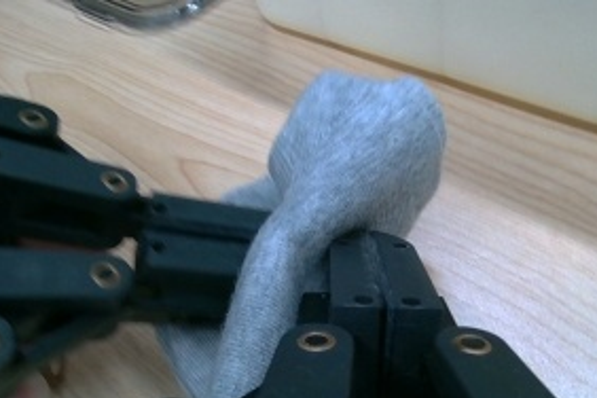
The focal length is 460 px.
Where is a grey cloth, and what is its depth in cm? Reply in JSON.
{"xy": [350, 181], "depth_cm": 8.5}
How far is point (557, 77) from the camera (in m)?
0.14
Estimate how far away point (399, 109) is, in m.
0.09
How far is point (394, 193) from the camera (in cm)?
9.1
